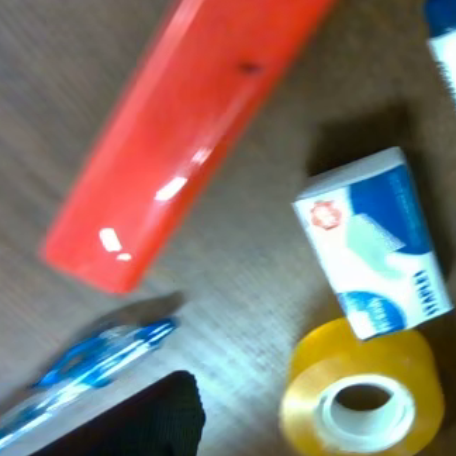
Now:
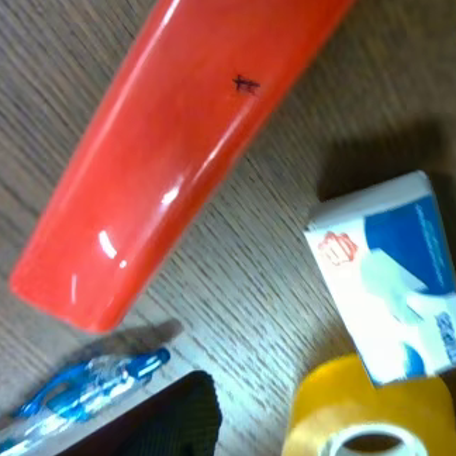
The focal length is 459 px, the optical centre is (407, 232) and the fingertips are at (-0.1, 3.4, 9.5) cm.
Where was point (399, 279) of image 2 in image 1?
[380, 240]
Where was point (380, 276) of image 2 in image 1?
[363, 238]
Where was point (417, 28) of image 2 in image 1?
[386, 23]
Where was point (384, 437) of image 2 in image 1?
[372, 387]
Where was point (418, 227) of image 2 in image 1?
[395, 192]
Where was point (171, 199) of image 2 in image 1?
[180, 177]
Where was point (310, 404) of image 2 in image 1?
[305, 362]
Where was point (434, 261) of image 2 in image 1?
[410, 222]
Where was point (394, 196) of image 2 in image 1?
[373, 168]
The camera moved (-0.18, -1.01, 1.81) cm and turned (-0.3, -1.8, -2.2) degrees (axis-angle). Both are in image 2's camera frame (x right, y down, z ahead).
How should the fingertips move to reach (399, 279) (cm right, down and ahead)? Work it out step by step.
Same point in image 1: (380, 240)
Lens distortion: small
With the camera's turn undone = (380, 240) rotated by (0.3, 1.8, 2.2) degrees = (394, 237)
Disparity in y = 237 - 279 = -42 px
Pixels from centre = 237 - 232 = 5 px
Depth = (focal length × move down - pixels from centre × move ahead) / disparity = (459 × (-1.01) - 5 × 1.81) / (-42) = (-463.59 - 9.05) / (-42) = -472.64 / (-42) = 11.3 cm
Right of the camera = (x - centre x) × depth / focal length = (399 - 407) × 11.3 / 459 = -0.2 cm
Down from the camera = (y - centre y) × depth / focal length = (279 - 232) × 11.3 / 459 = 1.2 cm
Offset = (right, down, depth) - fingertips = (-0.2, 1.2, 11.3) - (-0.1, 3.4, 9.5) = (-0.1, -2.2, 1.8) cm
Would closing now pinch that exact spot? no
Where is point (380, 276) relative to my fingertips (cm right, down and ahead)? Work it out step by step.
Same point in image 1: (363, 238)
Lens distortion: small
With the camera's turn undone = (363, 238) rotated by (0.3, 1.8, 2.2) degrees = (377, 234)
Disparity in y = 234 - 276 = -42 px
Pixels from centre = 234 - 232 = 2 px
Depth = (focal length × move down - pixels from centre × move ahead) / disparity = (459 × (-1.01) - 2 × 1.81) / (-42) = (-463.59 - 3.62) / (-42) = -467.21 / (-42) = 11.1 cm
Right of the camera = (x - centre x) × depth / focal length = (380 - 407) × 11.1 / 459 = -0.7 cm
Down from the camera = (y - centre y) × depth / focal length = (276 - 232) × 11.1 / 459 = 1.1 cm
Offset = (right, down, depth) - fingertips = (-0.7, 1.1, 11.1) - (-0.1, 3.4, 9.5) = (-0.6, -2.3, 1.6) cm
Would closing now pinch that exact spot? no
